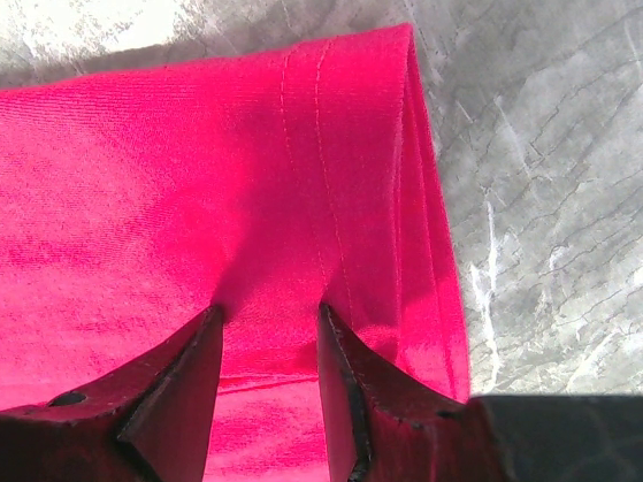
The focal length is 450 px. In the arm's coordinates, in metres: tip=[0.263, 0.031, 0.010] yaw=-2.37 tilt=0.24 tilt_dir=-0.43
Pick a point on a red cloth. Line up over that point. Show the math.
Red cloth: at (84, 212)
Going straight down, the gripper lands at: (268, 315)
Offset right in the picture ≈ -0.052 m
Offset up in the picture ≈ 0.038 m
Picture right, in the arm's axes = (cos(yaw), sin(yaw)) = (cos(-2.37), sin(-2.37)) = (-0.717, -0.697)
Picture up, in the arm's axes = (-sin(yaw), cos(yaw)) = (0.697, -0.717)
Move = offset right × picture right + offset up × picture up = -0.052 × (-0.717, -0.697) + 0.038 × (0.697, -0.717) = (0.064, 0.009) m
Goal = tip + move = (0.263, 0.031) + (0.064, 0.009) = (0.327, 0.040) m
Distance to move = √(0.064² + 0.009²) = 0.065 m
Lined up before moving (within 0.02 m)? 0.065 ≥ 0.02, so no
